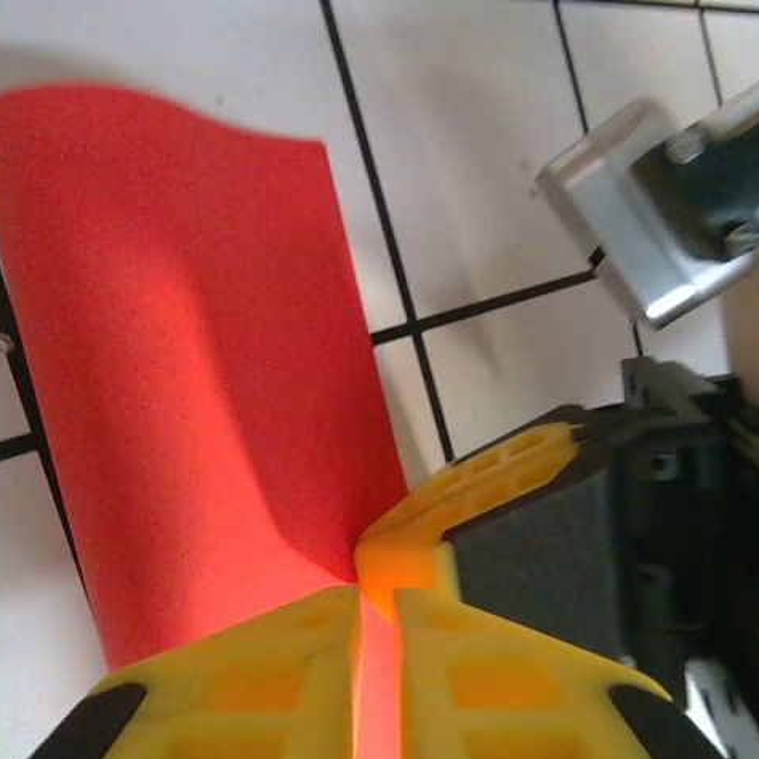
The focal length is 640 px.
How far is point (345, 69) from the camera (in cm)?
17.6
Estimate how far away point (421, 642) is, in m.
0.073
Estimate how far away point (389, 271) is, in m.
0.179
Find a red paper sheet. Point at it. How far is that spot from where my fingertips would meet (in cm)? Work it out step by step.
Where the fingertips would meet: pixel (374, 618), depth: about 9.4 cm
Red paper sheet: pixel (170, 239), depth: about 14.6 cm
Ahead = object depth - fingertip depth = 14.6 - 9.4 = 5.2 cm
Right of the fingertips: about -4.7 cm
Down from the fingertips: about -6.9 cm
Total distance = sqrt(ahead^2 + right^2 + down^2) = sqrt(5.2^2 + (-4.7)^2 + (-6.9)^2) = 9.8 cm
